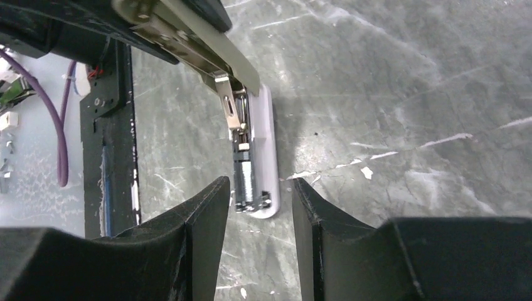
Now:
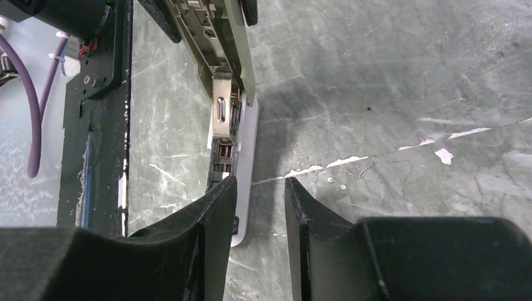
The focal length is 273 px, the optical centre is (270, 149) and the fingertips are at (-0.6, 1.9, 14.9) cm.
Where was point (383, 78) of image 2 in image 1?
[326, 109]
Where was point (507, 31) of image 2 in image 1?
[411, 76]
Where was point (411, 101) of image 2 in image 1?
[345, 129]
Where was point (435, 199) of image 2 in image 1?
[360, 205]
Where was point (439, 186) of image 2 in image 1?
[363, 195]
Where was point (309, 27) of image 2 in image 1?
[272, 62]
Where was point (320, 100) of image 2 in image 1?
[281, 125]
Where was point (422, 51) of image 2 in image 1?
[354, 88]
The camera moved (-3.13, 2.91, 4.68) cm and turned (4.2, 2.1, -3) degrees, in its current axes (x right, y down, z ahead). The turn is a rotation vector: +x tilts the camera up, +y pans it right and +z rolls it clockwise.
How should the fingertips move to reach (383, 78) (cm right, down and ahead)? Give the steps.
In image 1: (326, 109)
Lens distortion: small
With the camera's turn undone = (326, 109) rotated by (-4.2, -2.1, 3) degrees = (317, 132)
Shift in x = 317 - 383 = -66 px
Pixels from centre = 317 - 270 = 47 px
Depth = (focal length * move right - pixels from centre * move ahead) / shift = (273 * (-3.13) - 47 * 4.68) / (-66) = (-854.49 - 219.96) / (-66) = -1074.45 / (-66) = 16.3 cm
Right of the camera = (x - centre x) * depth / focal length = (383 - 270) * 16.3 / 273 = 6.7 cm
Down from the camera = (y - centre y) * depth / focal length = (78 - 149) * 16.3 / 273 = -4.2 cm
Offset = (right, down, depth) - fingertips = (6.7, -4.2, 16.3) - (-0.6, 1.9, 14.9) = (7.3, -6.1, 1.4) cm
Is that point where the fingertips would close? no
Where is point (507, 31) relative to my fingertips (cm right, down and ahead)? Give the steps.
In image 1: (411, 76)
Lens distortion: small
With the camera's turn undone = (411, 76) rotated by (-4.2, -2.1, 3) degrees = (399, 105)
Shift in x = 399 - 507 = -108 px
Pixels from centre = 399 - 270 = 129 px
Depth = (focal length * move right - pixels from centre * move ahead) / shift = (273 * (-3.13) - 129 * 4.68) / (-108) = (-854.49 - 603.72) / (-108) = -1458.21 / (-108) = 13.5 cm
Right of the camera = (x - centre x) * depth / focal length = (507 - 270) * 13.5 / 273 = 11.7 cm
Down from the camera = (y - centre y) * depth / focal length = (31 - 149) * 13.5 / 273 = -5.8 cm
Offset = (right, down, depth) - fingertips = (11.7, -5.8, 13.5) - (-0.6, 1.9, 14.9) = (12.3, -7.7, -1.4) cm
Is that point where the fingertips would close? no
